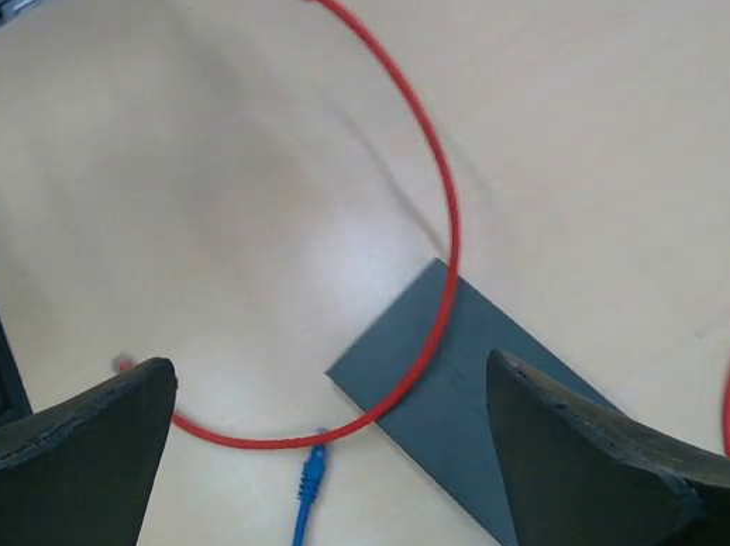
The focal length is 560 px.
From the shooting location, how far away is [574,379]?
31.6 centimetres

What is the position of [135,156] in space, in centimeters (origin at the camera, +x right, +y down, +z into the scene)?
(-17.6, -8.9, 42.4)

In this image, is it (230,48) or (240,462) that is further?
(230,48)

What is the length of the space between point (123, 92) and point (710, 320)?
1.480 ft

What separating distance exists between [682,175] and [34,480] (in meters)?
0.396

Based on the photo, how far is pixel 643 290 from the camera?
34.8 cm

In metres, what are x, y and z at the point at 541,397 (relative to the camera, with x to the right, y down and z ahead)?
(0.035, 0.024, 0.109)

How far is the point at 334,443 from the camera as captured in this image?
34.1 cm

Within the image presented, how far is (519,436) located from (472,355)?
0.206 metres

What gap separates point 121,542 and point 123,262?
1.048 feet

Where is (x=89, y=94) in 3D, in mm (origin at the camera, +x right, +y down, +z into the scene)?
(-223, -144, 448)

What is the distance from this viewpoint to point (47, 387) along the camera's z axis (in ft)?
1.231

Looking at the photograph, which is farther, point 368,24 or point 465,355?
point 368,24

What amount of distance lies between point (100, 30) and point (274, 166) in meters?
0.211

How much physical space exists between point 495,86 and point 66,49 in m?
0.353

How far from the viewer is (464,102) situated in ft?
1.326

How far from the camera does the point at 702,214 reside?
14.09 inches

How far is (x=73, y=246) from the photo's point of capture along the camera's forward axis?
0.406m

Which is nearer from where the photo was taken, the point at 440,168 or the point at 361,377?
the point at 361,377

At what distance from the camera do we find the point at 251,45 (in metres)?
0.443

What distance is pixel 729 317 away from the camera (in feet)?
1.104

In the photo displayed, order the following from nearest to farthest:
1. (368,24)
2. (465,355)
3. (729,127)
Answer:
(465,355)
(729,127)
(368,24)

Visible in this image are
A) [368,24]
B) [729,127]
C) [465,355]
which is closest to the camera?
[465,355]
